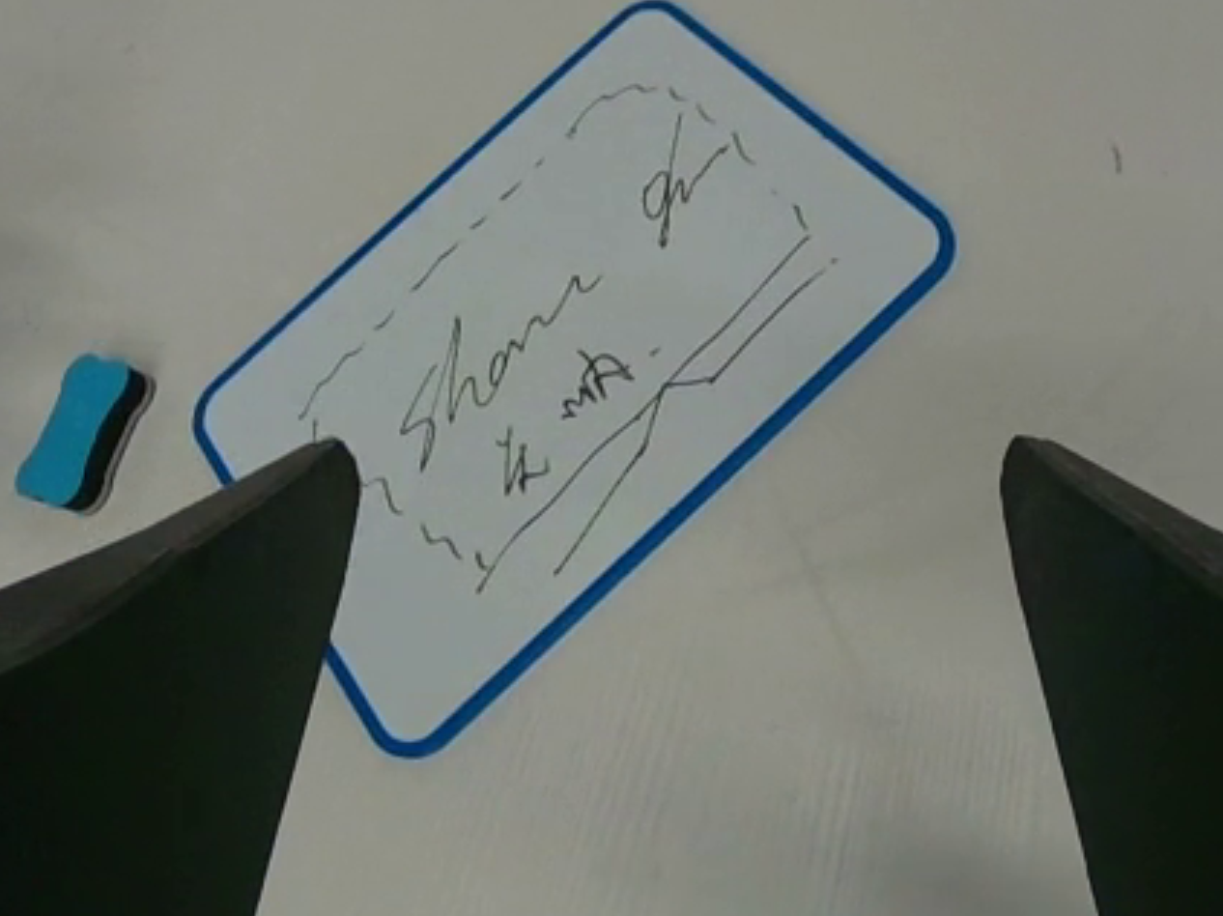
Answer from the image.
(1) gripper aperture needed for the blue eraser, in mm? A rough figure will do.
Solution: 37 mm
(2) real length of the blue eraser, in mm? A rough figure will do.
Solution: 68 mm
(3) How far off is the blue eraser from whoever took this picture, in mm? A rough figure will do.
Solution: 509 mm
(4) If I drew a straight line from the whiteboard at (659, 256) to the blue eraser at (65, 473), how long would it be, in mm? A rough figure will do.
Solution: 289 mm
